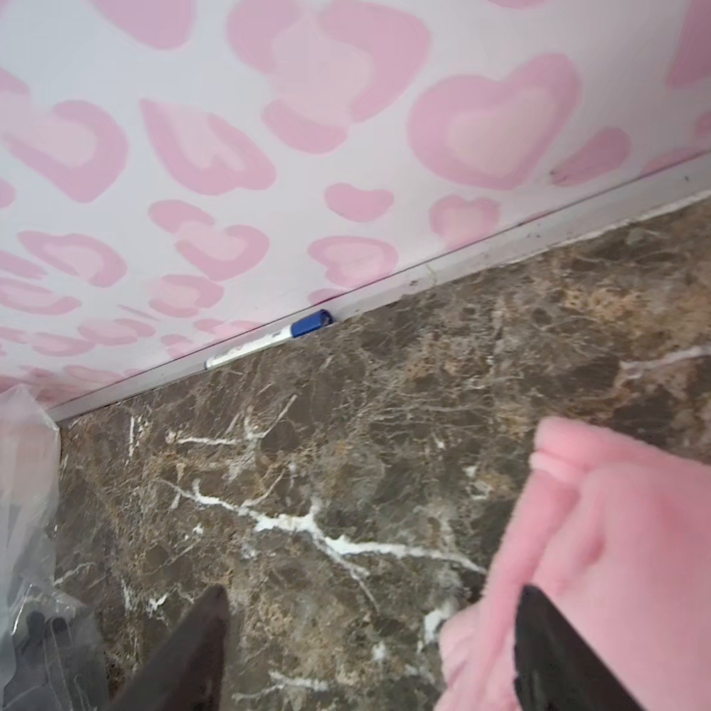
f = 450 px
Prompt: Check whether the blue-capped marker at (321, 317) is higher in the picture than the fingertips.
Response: Yes.

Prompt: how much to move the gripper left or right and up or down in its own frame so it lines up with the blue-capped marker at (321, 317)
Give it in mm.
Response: In the tool frame, pointing the fingers straight at the blue-capped marker at (321, 317) calls for a shift of 36 millimetres to the left and 35 millimetres down.

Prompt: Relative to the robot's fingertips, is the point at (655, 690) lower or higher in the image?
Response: The point at (655, 690) is lower in the image.

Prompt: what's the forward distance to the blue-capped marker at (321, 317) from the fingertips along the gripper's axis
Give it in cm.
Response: The approach depth from the fingertips to the blue-capped marker at (321, 317) is about 24.4 centimetres.

